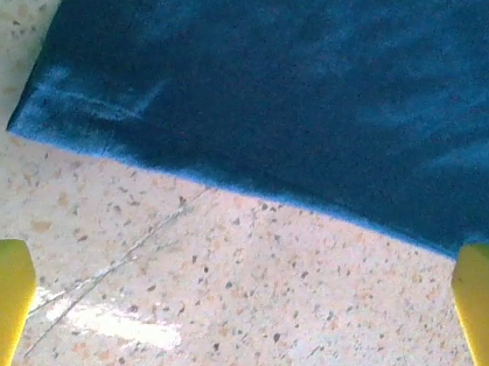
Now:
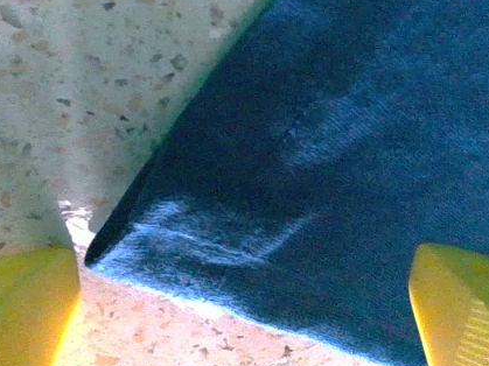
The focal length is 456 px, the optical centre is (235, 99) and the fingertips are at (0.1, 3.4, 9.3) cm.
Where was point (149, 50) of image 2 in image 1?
out of view
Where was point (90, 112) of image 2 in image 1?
out of view
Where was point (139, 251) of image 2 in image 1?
[45, 109]
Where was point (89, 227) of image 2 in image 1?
[6, 111]
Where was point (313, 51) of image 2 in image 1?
out of view
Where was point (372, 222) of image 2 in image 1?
[215, 80]
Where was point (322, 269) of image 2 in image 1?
[186, 120]
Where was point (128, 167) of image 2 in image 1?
[27, 60]
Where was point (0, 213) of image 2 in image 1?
out of view
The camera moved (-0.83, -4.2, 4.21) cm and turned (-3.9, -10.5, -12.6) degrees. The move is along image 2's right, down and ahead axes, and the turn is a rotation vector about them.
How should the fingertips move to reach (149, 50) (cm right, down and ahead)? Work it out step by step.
In image 1: out of view, so can't triangulate
Depth ≈ 8.0 cm
Right of the camera = (x - centre x) × depth / focal length = (149 - 235) × 8.0 / 456 = -1.5 cm
Down from the camera = (y - centre y) × depth / focal length = (50 - 99) × 8.0 / 456 = -0.9 cm
From the fingertips = (right, down, depth) - fingertips = (-1.5, -0.9, 8.0) - (0.1, 3.4, 9.3) = (-1.6, -4.3, -1.3) cm
Would closing now pinch that exact spot? no
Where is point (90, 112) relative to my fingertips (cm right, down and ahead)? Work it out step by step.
In image 1: out of view, so can't triangulate
Depth ≈ 8.2 cm
Right of the camera = (x - centre x) × depth / focal length = (90 - 235) × 8.2 / 456 = -2.6 cm
Down from the camera = (y - centre y) × depth / focal length = (112 - 99) × 8.2 / 456 = 0.2 cm
From the fingertips = (right, down, depth) - fingertips = (-2.6, 0.2, 8.2) - (0.1, 3.4, 9.3) = (-2.7, -3.2, -1.1) cm
Would closing now pinch that exact spot? no
